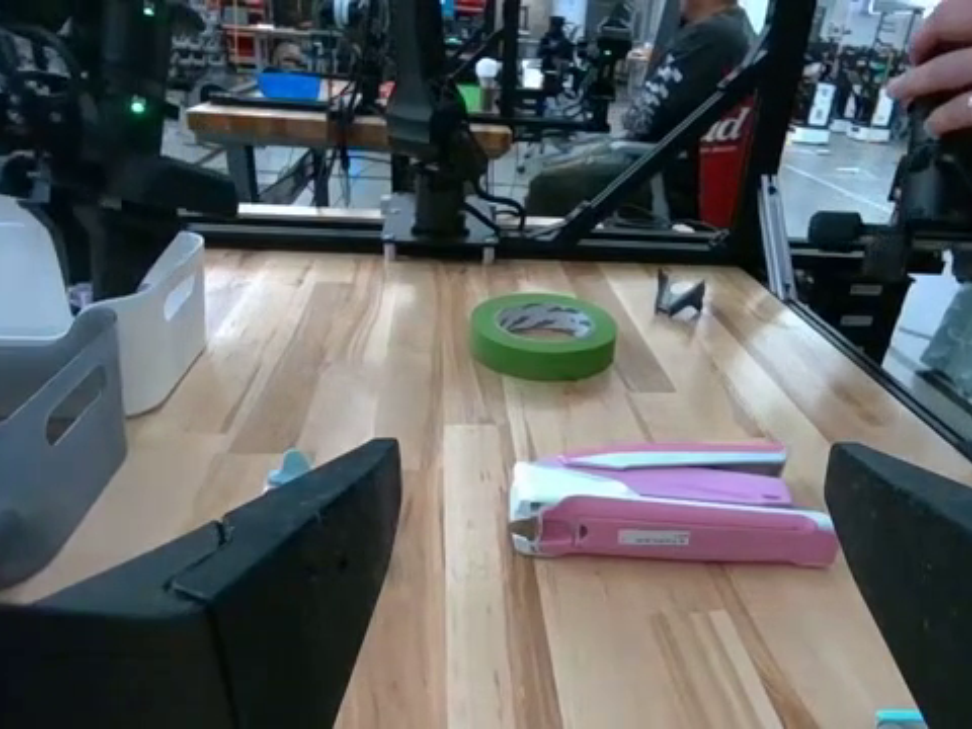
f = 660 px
Question: Needed: the hand-frame displacement taking the fingertips to the stapler at (671,509).
Answer: You'd move 44 millimeters to the right, 124 millimeters down and 192 millimeters forward.

